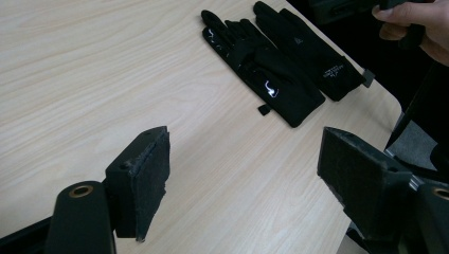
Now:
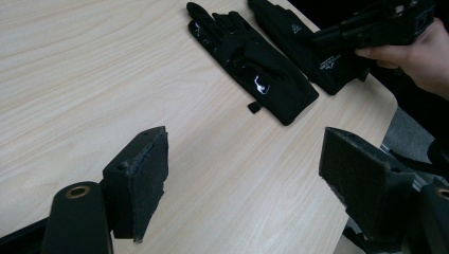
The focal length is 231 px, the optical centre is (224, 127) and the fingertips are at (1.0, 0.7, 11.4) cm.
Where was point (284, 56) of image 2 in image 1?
[292, 63]
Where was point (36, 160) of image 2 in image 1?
[66, 153]
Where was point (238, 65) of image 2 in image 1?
[249, 69]
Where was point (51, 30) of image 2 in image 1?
[78, 35]
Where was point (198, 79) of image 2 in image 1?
[212, 83]
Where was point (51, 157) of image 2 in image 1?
[79, 151]
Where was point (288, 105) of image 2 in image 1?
[296, 108]
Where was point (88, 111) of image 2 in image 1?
[112, 110]
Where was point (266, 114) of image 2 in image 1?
[275, 116]
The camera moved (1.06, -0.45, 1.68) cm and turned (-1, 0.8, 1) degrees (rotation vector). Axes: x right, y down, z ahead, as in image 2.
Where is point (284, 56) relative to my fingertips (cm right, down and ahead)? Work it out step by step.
Same point in image 1: (292, 63)
Lens distortion: small
Without the rotation = (292, 63) rotated by (1, -0.8, -1) degrees = (288, 58)
Disparity in x = 288 - 284 = 4 px, too small to triangulate
Depth by eye ~ 33.0 cm
Right of the camera = (x - centre x) * depth / focal length = (284 - 224) * 33.0 / 231 = 8.6 cm
Down from the camera = (y - centre y) * depth / focal length = (56 - 127) * 33.0 / 231 = -10.1 cm
Offset = (right, down, depth) - fingertips = (8.6, -10.1, 33.0) - (1.0, 0.7, 11.4) = (7.6, -10.8, 21.6) cm
If I closed now, would that point be between the fingertips? no
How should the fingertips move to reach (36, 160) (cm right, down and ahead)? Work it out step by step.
Same point in image 1: (66, 153)
Lens distortion: small
Without the rotation = (66, 153) rotated by (1, -0.8, -1) degrees = (62, 152)
Disparity in x = 62 - 36 = 26 px
Pixels from centre = 62 - 224 = -162 px
Depth = (focal length * move right - pixels from centre * move ahead) / disparity = (231 * 1.06 - (-162) * 1.68) / 26 = (244.86 - (-272.16)) / 26 = 517.02 / 26 = 19.9 cm
Right of the camera ~ -16.4 cm
Down from the camera ~ 2.9 cm
Offset = (right, down, depth) - fingertips = (-16.4, 2.9, 19.9) - (1.0, 0.7, 11.4) = (-17.4, 2.2, 8.5) cm
If I closed now, would that point be between the fingertips? no
